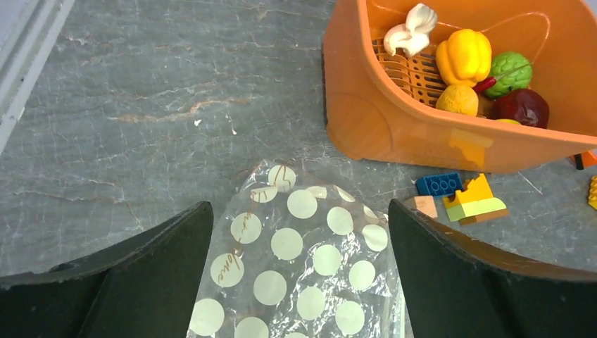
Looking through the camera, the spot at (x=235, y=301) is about 0.26 m away.
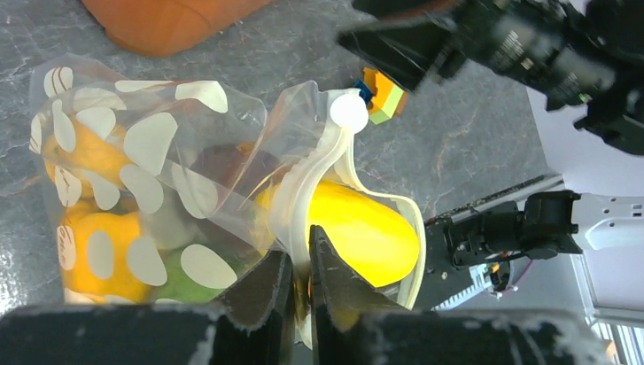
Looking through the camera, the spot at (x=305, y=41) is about 0.50 m away.
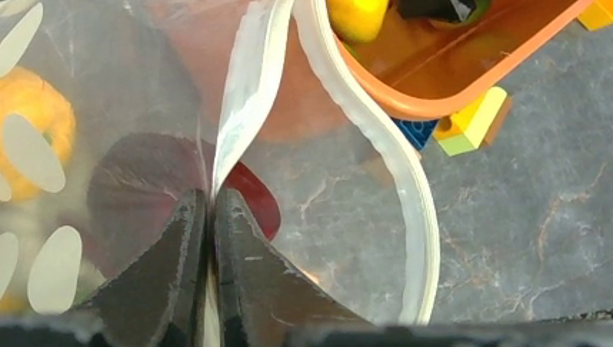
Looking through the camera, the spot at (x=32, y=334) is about 0.03 m away.
